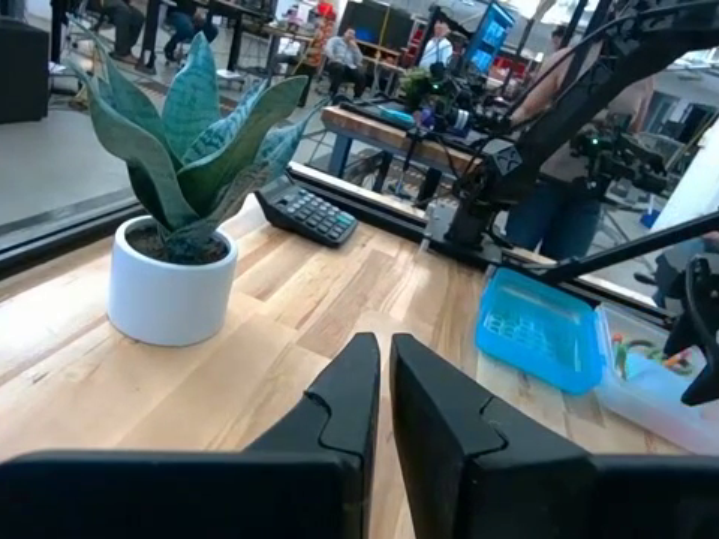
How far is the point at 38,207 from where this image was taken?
211.2 cm

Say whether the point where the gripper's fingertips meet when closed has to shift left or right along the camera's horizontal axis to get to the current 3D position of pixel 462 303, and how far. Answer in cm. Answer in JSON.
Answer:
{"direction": "right", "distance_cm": 12.6}

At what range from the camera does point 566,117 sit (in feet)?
2.033

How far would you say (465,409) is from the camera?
0.071 metres

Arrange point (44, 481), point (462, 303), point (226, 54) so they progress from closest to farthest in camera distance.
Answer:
1. point (44, 481)
2. point (462, 303)
3. point (226, 54)

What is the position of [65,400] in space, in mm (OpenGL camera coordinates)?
(-195, -87, -312)

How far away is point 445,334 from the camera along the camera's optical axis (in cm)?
55.3

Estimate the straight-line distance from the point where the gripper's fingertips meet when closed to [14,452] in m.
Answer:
0.276

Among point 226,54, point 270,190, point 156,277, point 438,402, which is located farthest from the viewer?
point 226,54

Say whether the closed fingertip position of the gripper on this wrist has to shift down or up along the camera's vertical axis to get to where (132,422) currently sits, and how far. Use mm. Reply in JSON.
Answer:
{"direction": "down", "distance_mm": 82}

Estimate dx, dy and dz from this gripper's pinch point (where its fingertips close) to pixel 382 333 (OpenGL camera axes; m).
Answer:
(0.017, -0.047, -0.404)

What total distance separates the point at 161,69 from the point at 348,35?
177.9 centimetres

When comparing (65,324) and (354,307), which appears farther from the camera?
(354,307)

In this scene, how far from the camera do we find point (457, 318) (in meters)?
0.595

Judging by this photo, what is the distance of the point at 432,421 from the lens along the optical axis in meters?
0.073

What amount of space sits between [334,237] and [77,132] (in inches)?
124.74

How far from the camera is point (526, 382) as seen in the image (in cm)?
51.0

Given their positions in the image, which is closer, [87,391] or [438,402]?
[438,402]

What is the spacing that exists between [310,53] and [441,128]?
9.892ft

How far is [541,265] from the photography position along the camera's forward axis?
77.4 cm

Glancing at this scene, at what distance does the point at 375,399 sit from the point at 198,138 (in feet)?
1.111

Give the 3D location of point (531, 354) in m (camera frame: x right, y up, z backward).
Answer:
(0.181, -0.090, -0.516)

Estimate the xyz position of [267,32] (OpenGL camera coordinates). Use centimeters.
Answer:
(-85.1, 218.5, -445.1)

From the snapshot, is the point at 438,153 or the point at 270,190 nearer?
the point at 270,190

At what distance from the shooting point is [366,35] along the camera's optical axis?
4.265 meters

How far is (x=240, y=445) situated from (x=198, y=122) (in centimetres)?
25.5

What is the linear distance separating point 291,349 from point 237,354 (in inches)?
1.99
